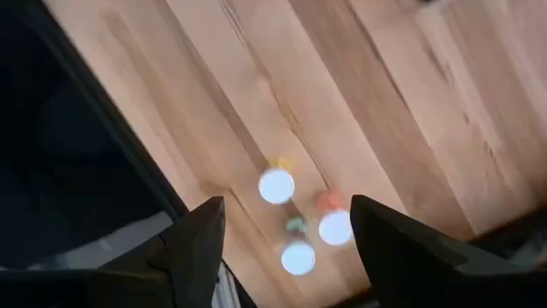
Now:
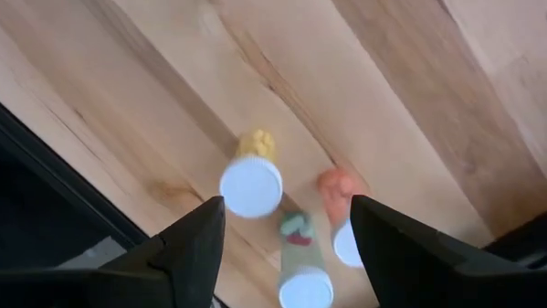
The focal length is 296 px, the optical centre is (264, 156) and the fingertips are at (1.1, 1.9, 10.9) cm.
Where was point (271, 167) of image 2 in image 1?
[290, 177]
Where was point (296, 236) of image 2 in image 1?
[296, 232]
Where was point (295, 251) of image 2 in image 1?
[293, 243]
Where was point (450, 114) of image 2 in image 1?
[404, 164]
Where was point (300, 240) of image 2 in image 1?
[298, 235]
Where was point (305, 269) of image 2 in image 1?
[298, 257]
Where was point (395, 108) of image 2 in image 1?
[370, 155]
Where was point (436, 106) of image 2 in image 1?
[395, 158]
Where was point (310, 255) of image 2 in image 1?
[303, 247]
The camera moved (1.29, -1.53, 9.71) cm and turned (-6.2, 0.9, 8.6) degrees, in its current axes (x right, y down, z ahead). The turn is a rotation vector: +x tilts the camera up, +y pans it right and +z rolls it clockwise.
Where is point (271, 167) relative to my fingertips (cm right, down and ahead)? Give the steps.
In image 1: (290, 177)
Lens distortion: small
Corrected for the turn = (290, 177) rotated by (6.2, -0.9, -8.6) degrees = (286, 141)
Disparity in y = 141 - 167 = -26 px
Pixels from centre = 141 - 156 = -15 px
Depth = (focal length * move down - pixels from centre * move ahead) / disparity = (296 * (-1.53) - (-15) * 9.71) / (-26) = (-452.88 - (-145.65)) / (-26) = -307.23 / (-26) = 11.8 cm
Right of the camera = (x - centre x) * depth / focal length = (271 - 264) * 11.8 / 296 = 0.3 cm
Down from the camera = (y - centre y) * depth / focal length = (167 - 156) * 11.8 / 296 = 0.4 cm
Offset = (right, down, depth) - fingertips = (0.3, 0.4, 11.8) - (1.1, 1.9, 10.9) = (-0.8, -1.5, 0.9) cm
Would closing now pinch that exact spot? maybe
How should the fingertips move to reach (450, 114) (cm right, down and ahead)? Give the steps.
In image 1: (404, 164)
Lens distortion: small
Corrected for the turn = (404, 164) rotated by (6.2, -0.9, -8.6) degrees = (397, 111)
Disparity in x = 397 - 450 = -53 px
Pixels from centre = 397 - 264 = 133 px
Depth = (focal length * move right - pixels from centre * move ahead) / disparity = (296 * 1.29 - 133 * 9.71) / (-53) = (381.84 - 1291.43) / (-53) = -909.59 / (-53) = 17.2 cm
Right of the camera ~ 11.0 cm
Down from the camera ~ -2.4 cm
Offset = (right, down, depth) - fingertips = (11.0, -2.4, 17.2) - (1.1, 1.9, 10.9) = (9.9, -4.3, 6.3) cm
Would closing now pinch that exact spot? no
